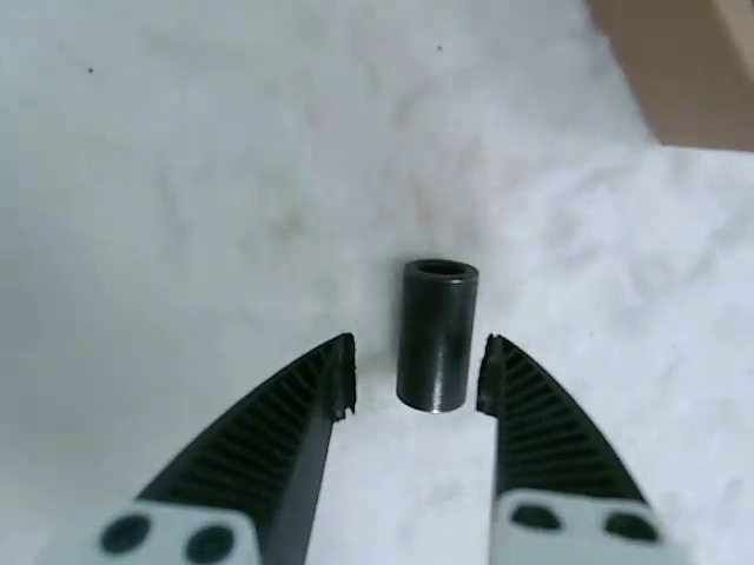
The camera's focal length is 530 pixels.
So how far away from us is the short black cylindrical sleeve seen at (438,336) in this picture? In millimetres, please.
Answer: 120 mm
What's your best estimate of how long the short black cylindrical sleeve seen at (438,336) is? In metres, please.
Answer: 0.036 m
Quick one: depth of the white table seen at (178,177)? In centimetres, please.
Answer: 12.6 cm
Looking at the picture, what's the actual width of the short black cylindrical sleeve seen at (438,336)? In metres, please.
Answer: 0.017 m
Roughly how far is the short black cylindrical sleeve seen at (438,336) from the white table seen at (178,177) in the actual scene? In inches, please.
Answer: 2.8 in
